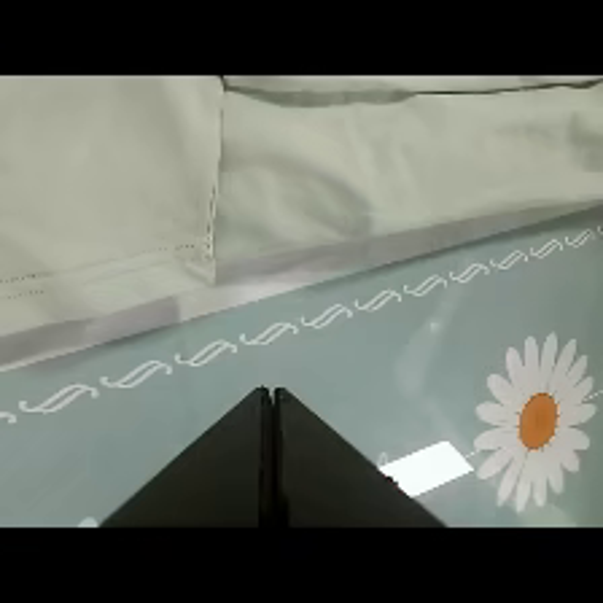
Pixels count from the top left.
Determine whether the surface at (518, 270) is positioned farther from the camera than the surface at (224, 195). Return a boolean.

True

Depth of the surface at (585, 205) from the viewer?

In this image, the depth of the surface at (585, 205) is roughly 17 inches.

Report the depth value at the surface at (273, 119).

Looking through the camera, the surface at (273, 119) is about 12 inches away.

how far the surface at (590, 162) from the surface at (585, 205)

The estimated distance from the surface at (585, 205) to the surface at (590, 162) is 1 inch.

What is the Euclidean distance between the surface at (224, 195) and the surface at (518, 270)?

The segment joining the surface at (224, 195) and the surface at (518, 270) has a length of 8 inches.

Camera-to-surface at (168, 445) range?

In this image, the depth of the surface at (168, 445) is roughly 12 inches.

Find the distance between the surface at (590, 162) and the camera.

The distance from the camera to the surface at (590, 162) is 17 inches.

